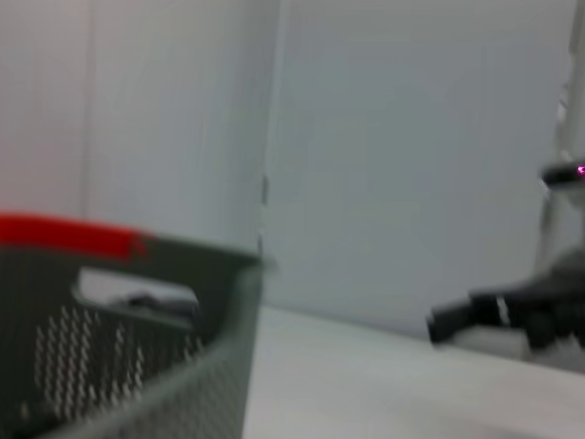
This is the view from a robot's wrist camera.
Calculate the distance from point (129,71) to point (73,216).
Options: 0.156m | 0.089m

0.156m

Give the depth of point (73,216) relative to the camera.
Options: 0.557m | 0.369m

0.557m

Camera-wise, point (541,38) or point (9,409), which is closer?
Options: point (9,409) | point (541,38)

point (9,409)

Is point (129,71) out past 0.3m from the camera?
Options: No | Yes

Yes

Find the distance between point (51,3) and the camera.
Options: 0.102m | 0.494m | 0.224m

0.494m

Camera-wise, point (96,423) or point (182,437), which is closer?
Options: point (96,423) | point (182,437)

point (96,423)

